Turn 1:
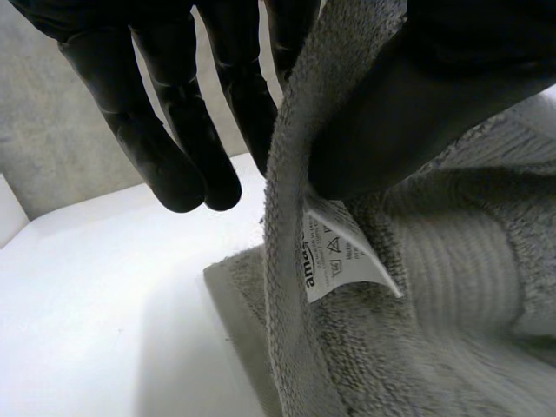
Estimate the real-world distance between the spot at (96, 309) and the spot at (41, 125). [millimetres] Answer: 448 mm
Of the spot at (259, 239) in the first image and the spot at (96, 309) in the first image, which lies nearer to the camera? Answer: the spot at (96, 309) in the first image
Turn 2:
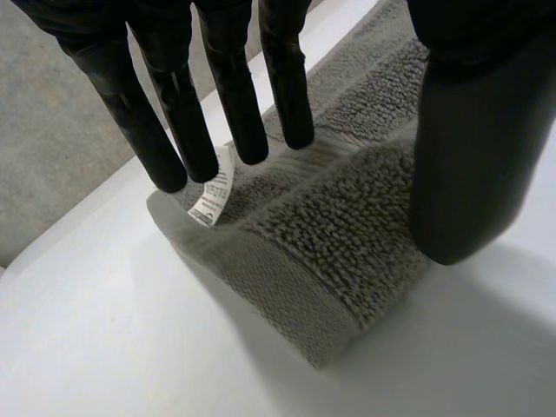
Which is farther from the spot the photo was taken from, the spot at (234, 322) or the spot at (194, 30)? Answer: the spot at (194, 30)
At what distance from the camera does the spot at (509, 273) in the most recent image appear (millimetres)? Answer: 120 mm
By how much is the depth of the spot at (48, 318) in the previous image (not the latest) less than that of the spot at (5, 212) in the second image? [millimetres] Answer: 268 mm
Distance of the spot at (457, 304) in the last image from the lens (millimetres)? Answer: 120 mm
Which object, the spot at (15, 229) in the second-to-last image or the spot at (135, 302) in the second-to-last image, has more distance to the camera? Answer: the spot at (15, 229) in the second-to-last image
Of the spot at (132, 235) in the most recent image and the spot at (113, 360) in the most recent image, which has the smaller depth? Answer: the spot at (113, 360) in the most recent image
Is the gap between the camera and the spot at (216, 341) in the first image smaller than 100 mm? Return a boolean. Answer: false
